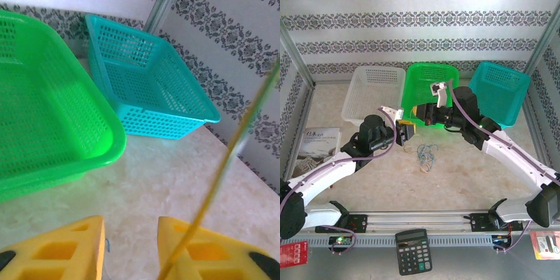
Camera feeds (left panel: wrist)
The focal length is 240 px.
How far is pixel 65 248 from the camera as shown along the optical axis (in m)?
0.071

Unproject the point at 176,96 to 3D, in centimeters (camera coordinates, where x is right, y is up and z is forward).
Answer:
(9.3, 11.1, 61.1)

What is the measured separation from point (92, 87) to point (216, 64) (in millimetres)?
441

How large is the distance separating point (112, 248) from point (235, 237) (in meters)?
0.246

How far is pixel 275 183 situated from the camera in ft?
2.190

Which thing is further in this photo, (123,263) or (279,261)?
(279,261)

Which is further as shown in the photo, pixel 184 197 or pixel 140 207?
pixel 184 197

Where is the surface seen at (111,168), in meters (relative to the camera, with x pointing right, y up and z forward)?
(-0.051, -0.050, 0.421)

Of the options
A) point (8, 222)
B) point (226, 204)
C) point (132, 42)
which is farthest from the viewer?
point (132, 42)

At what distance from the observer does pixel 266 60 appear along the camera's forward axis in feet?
1.977

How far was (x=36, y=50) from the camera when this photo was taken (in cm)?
47.3

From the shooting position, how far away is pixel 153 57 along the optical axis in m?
0.705

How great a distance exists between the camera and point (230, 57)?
25.83 inches

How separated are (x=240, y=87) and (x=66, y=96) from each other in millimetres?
477

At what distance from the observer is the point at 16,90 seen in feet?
1.435

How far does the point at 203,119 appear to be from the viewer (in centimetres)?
47.0

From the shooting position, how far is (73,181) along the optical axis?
1.205 ft

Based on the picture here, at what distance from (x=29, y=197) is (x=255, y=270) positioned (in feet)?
1.057

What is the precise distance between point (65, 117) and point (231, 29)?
0.501m

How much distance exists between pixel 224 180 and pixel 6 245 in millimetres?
444

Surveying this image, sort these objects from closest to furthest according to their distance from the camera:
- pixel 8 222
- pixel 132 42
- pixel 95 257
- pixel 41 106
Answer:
pixel 95 257
pixel 8 222
pixel 41 106
pixel 132 42

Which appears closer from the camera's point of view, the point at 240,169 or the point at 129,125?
the point at 129,125

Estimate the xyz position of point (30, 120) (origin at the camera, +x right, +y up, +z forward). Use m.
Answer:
(-0.191, 0.034, 0.404)
